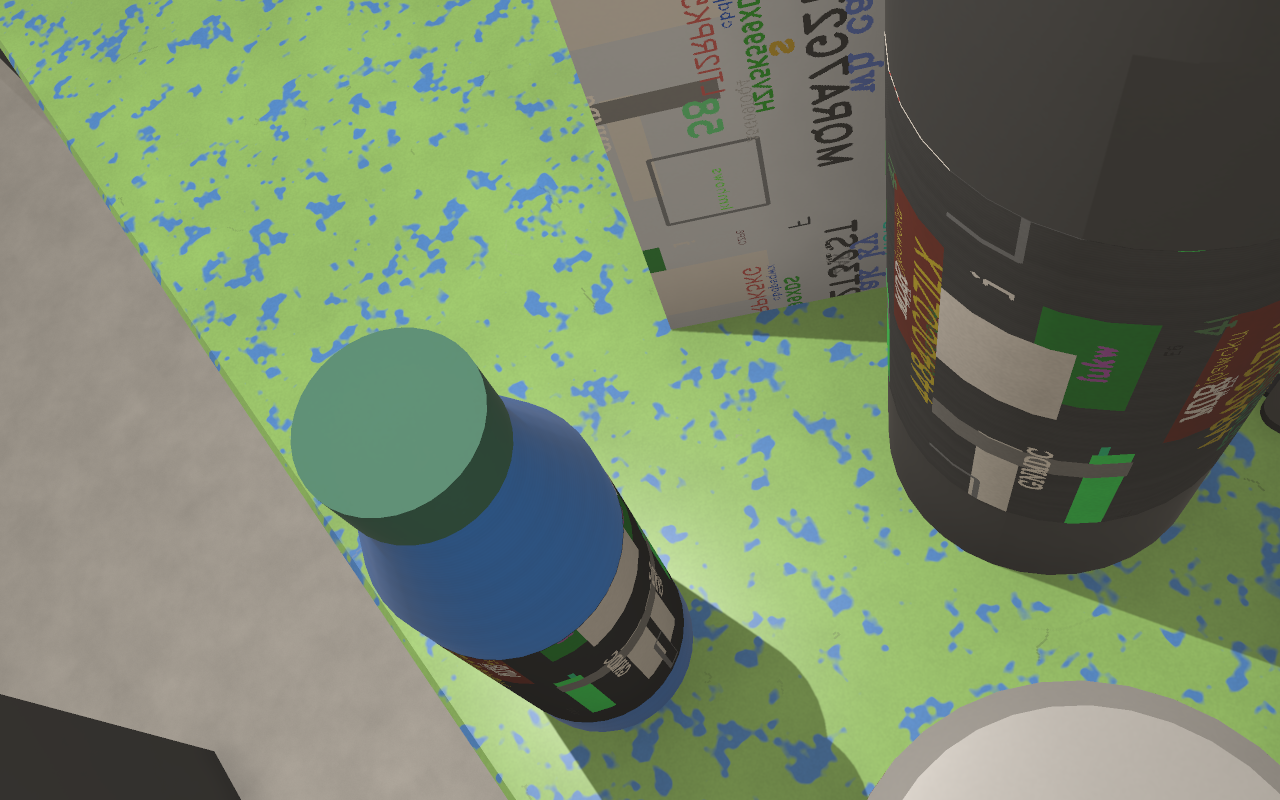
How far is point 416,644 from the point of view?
306 mm

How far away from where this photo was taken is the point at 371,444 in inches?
6.61

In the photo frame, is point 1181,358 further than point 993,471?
No

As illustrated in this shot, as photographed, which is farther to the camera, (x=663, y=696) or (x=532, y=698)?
(x=663, y=696)

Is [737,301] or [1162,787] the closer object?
[1162,787]

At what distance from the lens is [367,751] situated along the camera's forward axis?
1066 millimetres

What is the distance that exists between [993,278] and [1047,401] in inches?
1.35

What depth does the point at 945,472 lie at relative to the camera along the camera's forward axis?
0.830ft

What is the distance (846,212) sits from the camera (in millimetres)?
286

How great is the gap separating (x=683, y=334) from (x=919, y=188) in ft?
0.520

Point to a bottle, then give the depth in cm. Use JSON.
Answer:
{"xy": [493, 529], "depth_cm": 18.1}

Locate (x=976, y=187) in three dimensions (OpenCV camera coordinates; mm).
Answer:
(45, -29, 157)

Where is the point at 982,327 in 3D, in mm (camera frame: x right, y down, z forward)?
(55, -12, 187)

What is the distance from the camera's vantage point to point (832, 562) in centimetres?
29.3

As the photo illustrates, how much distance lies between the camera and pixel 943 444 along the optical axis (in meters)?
0.241

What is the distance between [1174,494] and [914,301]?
0.081 metres

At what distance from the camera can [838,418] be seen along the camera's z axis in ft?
1.013

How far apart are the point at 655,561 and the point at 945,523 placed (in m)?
0.077
